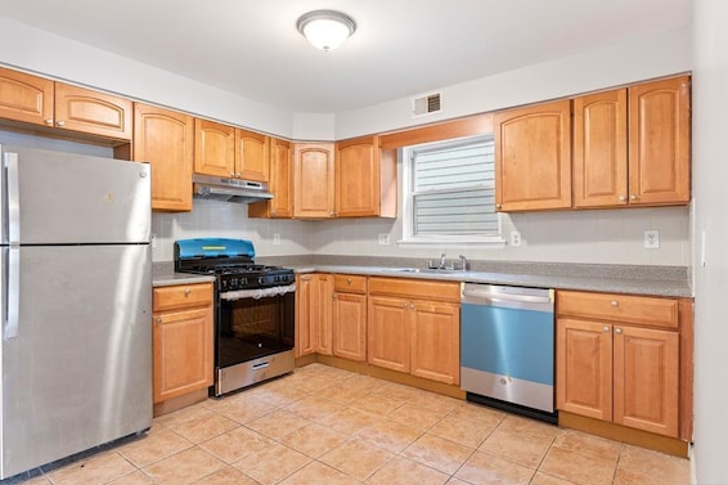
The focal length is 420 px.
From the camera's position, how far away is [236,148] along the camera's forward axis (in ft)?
11.9

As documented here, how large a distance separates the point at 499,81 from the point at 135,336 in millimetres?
3050

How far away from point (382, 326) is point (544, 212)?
5.09ft

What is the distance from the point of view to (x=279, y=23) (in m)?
2.46

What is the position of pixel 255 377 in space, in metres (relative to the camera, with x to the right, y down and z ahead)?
(-0.87, 1.08, 3.34)

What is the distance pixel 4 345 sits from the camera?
198 cm

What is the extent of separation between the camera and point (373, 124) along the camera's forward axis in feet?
13.0

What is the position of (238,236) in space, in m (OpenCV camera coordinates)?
(-1.18, -0.06, 3.97)

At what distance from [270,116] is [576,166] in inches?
103

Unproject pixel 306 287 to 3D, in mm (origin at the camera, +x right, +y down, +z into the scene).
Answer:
(-522, 409, 3833)

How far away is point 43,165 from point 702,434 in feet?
9.92

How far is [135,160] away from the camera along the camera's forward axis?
9.75 ft

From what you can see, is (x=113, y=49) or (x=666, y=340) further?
(x=113, y=49)

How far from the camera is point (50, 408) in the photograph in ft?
6.94

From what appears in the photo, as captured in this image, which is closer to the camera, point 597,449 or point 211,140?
point 597,449

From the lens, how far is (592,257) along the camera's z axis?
3.07 metres

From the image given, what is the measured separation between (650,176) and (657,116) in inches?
14.2

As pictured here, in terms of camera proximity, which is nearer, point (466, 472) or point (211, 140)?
point (466, 472)

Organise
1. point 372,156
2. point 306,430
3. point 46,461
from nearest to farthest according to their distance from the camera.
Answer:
point 46,461, point 306,430, point 372,156

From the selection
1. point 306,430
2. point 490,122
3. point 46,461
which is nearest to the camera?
point 46,461

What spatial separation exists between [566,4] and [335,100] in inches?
80.5

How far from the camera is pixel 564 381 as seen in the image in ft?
8.73

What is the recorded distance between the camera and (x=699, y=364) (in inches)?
68.0
